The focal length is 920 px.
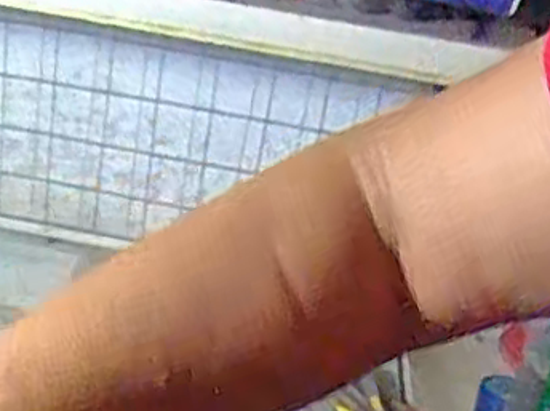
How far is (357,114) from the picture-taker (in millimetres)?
1041

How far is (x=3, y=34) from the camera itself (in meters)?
0.994

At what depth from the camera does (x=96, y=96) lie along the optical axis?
1.062m

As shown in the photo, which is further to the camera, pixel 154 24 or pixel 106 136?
pixel 106 136

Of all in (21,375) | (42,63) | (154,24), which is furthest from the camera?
(42,63)

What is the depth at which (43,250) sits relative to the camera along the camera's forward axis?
104.7 centimetres

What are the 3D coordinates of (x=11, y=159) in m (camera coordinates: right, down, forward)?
(-0.317, -0.056, 1.088)

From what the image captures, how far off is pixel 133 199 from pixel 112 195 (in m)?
0.027

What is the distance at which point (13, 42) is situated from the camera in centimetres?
100.6

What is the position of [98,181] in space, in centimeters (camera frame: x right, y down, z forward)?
(-21.5, -2.9, 110.8)

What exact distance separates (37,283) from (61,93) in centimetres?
22.8

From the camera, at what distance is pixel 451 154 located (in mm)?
300

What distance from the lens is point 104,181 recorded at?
3.640 ft

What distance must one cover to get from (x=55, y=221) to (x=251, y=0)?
57.8 centimetres

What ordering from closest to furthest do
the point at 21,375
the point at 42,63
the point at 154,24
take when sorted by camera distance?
the point at 21,375, the point at 154,24, the point at 42,63

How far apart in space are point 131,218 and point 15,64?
221mm

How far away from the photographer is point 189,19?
0.608 metres

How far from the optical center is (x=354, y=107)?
1.033 metres

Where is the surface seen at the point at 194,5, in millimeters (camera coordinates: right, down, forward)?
(-53, -130, 603)

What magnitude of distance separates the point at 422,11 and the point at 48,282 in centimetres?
55.1

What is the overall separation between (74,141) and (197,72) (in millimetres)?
174

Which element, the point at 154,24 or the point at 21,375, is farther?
the point at 154,24
